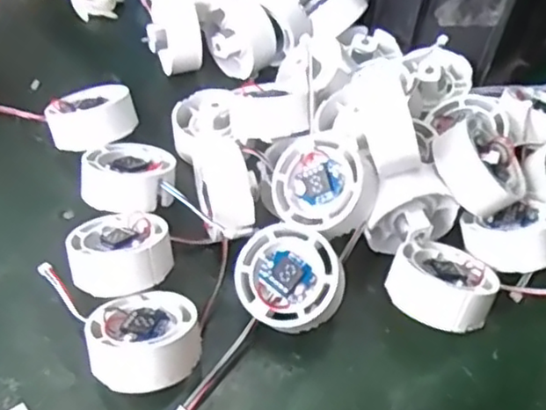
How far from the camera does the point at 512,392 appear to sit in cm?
34.4

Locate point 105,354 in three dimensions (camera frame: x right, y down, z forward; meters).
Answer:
(-0.078, 0.070, 0.311)

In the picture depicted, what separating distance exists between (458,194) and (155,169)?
17.3 cm

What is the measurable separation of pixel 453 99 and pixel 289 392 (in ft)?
0.720

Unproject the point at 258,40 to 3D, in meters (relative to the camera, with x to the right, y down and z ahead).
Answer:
(-0.010, -0.114, 0.467)

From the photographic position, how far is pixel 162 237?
1.176 feet

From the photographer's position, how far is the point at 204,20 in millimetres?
484

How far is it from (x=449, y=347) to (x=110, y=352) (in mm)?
177

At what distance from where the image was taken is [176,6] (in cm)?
49.7

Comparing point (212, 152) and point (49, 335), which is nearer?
point (49, 335)

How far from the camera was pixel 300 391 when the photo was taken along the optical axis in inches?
13.43

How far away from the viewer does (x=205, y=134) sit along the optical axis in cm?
43.8

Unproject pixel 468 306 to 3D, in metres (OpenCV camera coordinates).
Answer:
(0.098, 0.051, 0.341)

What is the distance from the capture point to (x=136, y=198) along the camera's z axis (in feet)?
1.251

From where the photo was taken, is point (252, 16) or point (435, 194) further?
point (252, 16)

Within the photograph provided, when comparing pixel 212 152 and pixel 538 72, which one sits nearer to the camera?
pixel 212 152

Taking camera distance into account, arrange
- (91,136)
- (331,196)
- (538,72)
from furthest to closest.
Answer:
(538,72)
(91,136)
(331,196)

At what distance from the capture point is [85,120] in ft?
1.345

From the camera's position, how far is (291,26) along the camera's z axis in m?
0.473

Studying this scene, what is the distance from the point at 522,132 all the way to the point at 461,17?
0.094 metres

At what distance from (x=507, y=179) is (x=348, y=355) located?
0.136 meters

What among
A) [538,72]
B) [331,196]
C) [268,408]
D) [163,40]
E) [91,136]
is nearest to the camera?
[268,408]

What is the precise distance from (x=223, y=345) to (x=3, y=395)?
0.113 meters
